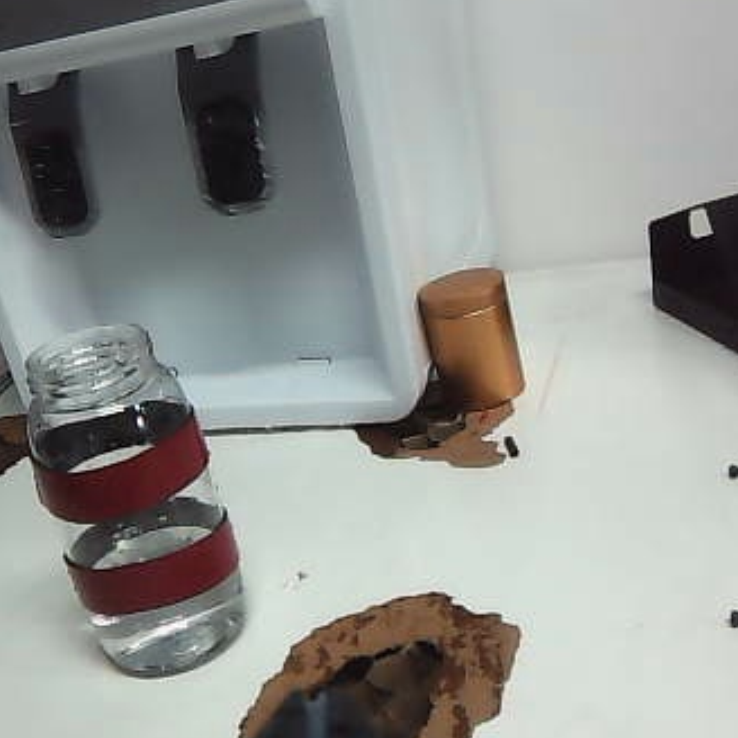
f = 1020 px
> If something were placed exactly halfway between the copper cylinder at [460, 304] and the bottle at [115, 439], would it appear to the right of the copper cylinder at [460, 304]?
No
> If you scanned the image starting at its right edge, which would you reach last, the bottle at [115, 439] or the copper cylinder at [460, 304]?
The bottle
